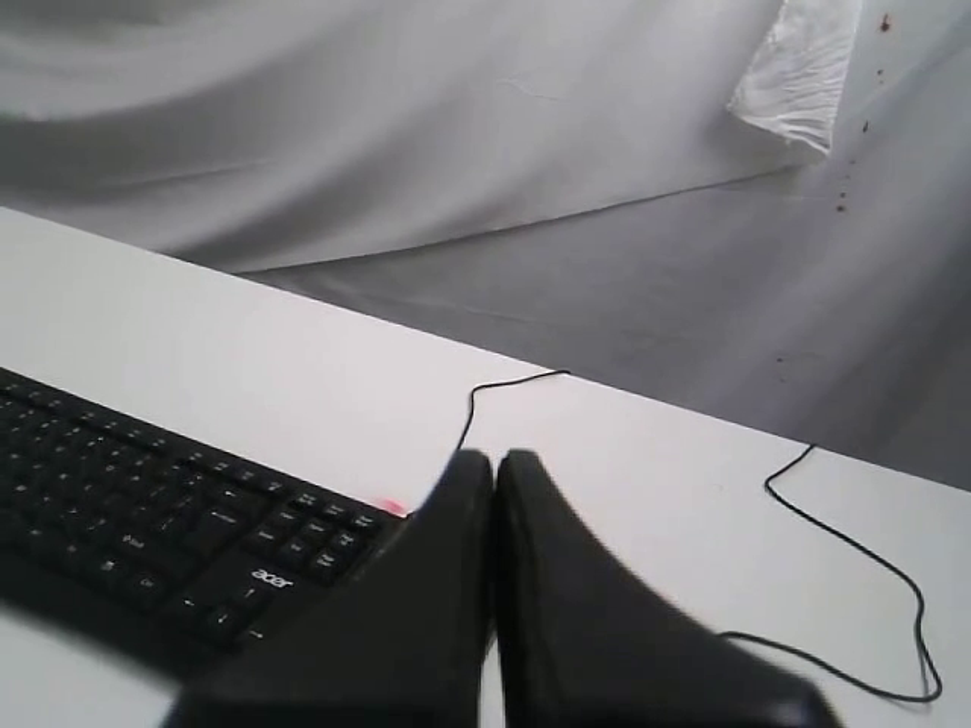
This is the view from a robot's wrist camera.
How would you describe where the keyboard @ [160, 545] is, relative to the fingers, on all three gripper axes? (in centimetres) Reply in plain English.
It needs 16.7 centimetres left, 16.6 centimetres down and 23.0 centimetres forward.

